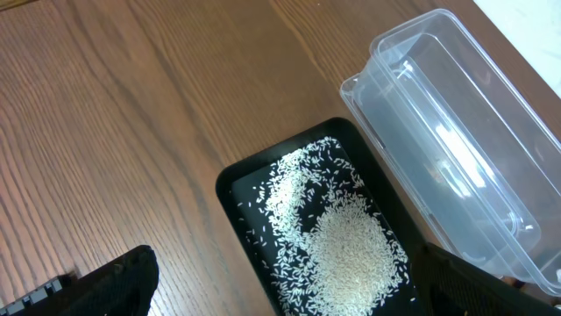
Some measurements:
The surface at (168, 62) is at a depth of 38.1 cm.
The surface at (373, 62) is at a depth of 32.8 cm.
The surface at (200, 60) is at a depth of 38.9 cm.
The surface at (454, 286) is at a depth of 7.1 cm.
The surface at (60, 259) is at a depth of 29.7 cm.
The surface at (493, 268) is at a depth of 33.3 cm.
